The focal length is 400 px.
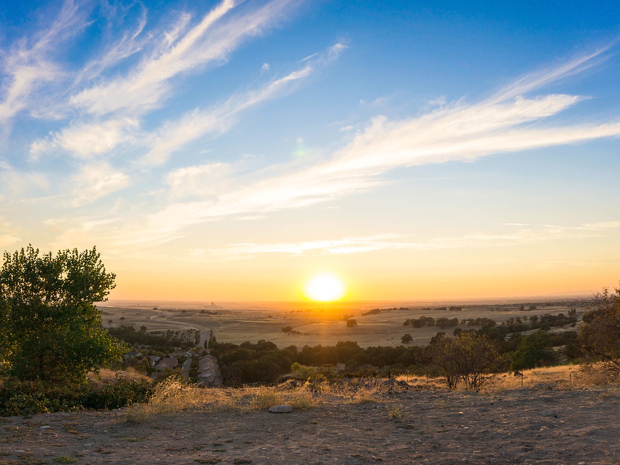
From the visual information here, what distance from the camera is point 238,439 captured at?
28.7ft

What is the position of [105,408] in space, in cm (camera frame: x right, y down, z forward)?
(-651, 559, 1270)

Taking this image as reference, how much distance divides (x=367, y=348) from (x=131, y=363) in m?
27.1

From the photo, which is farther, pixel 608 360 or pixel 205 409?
pixel 608 360

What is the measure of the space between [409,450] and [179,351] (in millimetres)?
50090

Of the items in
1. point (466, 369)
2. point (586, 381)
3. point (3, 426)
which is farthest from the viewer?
point (466, 369)

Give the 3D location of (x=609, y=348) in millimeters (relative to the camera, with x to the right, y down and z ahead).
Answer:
(12212, 4727, 16467)

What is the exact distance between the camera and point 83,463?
6850mm

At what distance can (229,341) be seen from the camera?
227ft

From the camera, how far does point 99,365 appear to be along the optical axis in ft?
54.2

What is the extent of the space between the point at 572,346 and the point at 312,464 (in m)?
34.7

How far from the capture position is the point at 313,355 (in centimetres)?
4490

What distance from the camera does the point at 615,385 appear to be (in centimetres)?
1377

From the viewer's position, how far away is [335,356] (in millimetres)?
45175

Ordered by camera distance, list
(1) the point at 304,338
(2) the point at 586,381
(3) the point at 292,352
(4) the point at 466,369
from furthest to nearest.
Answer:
(1) the point at 304,338 → (3) the point at 292,352 → (4) the point at 466,369 → (2) the point at 586,381

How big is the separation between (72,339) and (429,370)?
2244 centimetres

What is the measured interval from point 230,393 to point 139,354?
3059 cm

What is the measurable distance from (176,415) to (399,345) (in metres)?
45.4

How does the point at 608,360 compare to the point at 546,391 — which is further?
the point at 608,360

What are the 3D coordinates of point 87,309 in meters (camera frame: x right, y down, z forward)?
(-9.61, 3.35, 17.22)

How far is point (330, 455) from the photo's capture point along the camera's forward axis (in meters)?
7.41

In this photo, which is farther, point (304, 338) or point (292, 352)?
point (304, 338)

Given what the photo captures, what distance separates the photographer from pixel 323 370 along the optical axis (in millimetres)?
29832
